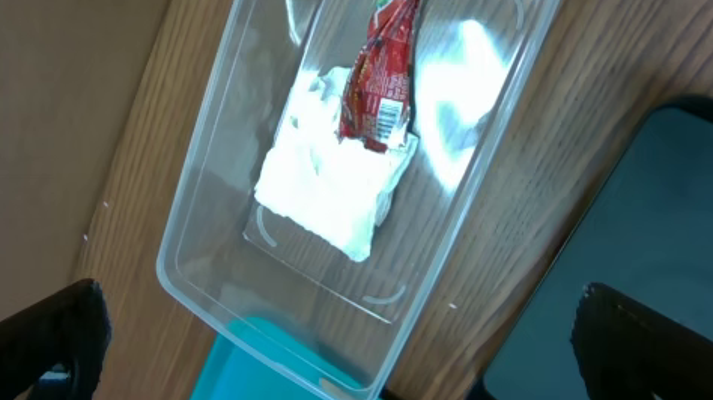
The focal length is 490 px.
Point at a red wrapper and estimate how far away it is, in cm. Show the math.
Pixel: (375, 118)
Endpoints: (356, 58), (411, 66)
Span in the image = sqrt((411 - 356)**2 + (66 - 58)**2) = 56 px
True span ~ 4.1 cm
Depth = focal length * true span / span in the image = 490 * 4.1 / 56 = 35.9 cm
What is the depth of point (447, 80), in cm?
37.0
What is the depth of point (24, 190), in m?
0.43
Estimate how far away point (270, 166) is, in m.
0.42
